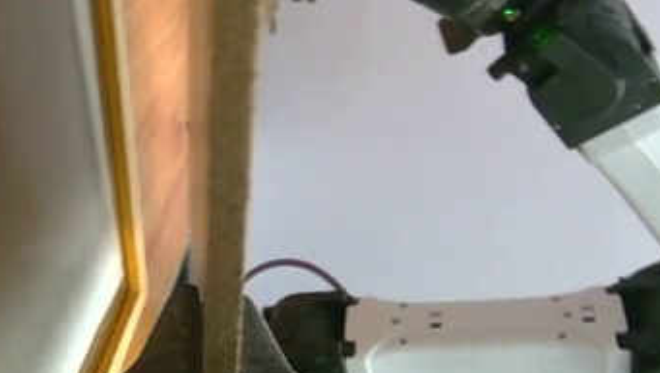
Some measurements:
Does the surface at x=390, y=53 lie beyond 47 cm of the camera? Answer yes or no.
Yes.
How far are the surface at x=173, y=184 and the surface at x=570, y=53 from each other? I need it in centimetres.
About 31.4 cm.
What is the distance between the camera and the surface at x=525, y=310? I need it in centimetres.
About 61.9 cm.
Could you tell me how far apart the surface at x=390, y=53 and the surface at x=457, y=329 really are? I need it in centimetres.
About 33.3 cm.
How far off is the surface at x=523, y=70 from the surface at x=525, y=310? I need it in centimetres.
About 23.4 cm.
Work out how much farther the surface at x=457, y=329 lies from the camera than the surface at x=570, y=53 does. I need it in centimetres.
About 18.7 cm.
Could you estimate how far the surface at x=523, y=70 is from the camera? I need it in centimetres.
About 44.2 cm.
